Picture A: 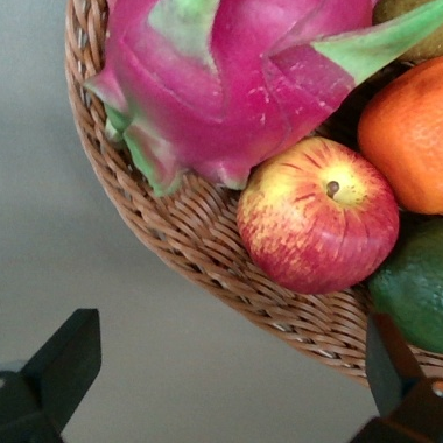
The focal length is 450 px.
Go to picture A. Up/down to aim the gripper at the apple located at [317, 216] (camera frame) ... Up.
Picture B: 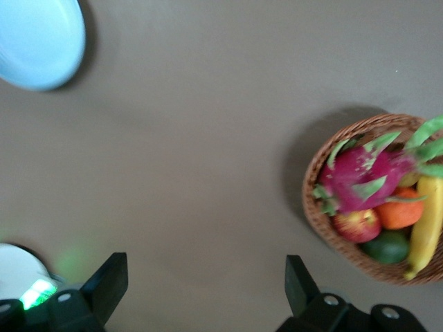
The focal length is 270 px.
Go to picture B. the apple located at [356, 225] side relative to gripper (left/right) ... Right.
